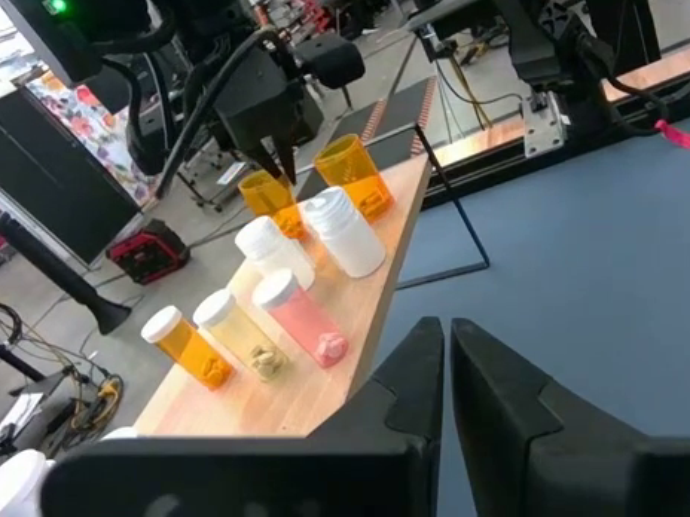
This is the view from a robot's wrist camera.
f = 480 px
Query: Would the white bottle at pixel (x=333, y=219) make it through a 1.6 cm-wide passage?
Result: No
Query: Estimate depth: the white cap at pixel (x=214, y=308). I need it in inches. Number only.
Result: 11
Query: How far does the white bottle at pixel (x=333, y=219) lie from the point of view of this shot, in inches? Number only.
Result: 13
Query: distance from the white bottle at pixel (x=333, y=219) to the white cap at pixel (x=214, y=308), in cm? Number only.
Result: 9
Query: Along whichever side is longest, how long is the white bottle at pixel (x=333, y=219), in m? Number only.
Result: 0.07
